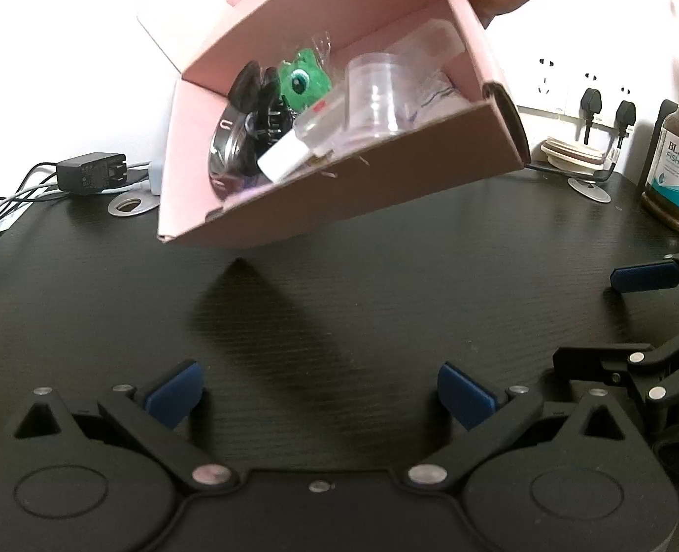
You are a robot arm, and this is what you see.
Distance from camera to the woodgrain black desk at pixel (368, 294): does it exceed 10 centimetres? Yes.
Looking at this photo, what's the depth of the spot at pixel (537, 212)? 29.9 centimetres.
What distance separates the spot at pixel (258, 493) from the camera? 5.5 centimetres.
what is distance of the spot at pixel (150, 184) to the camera 30.5 centimetres.
